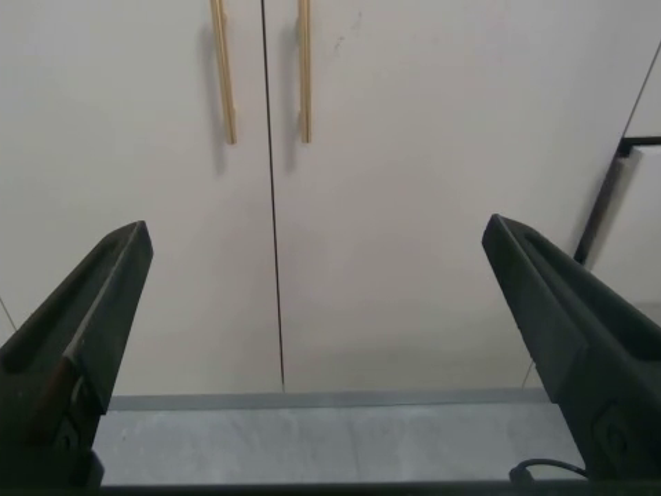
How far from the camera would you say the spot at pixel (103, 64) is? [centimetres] 43.7 centimetres.
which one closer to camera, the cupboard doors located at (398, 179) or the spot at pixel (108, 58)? The spot at pixel (108, 58).
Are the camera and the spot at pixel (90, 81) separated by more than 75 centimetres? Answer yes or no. No.
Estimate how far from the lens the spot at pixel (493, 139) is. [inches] 20.7 inches.
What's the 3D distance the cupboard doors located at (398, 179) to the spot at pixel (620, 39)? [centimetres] 25.4 centimetres.
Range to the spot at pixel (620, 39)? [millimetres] 478 millimetres.
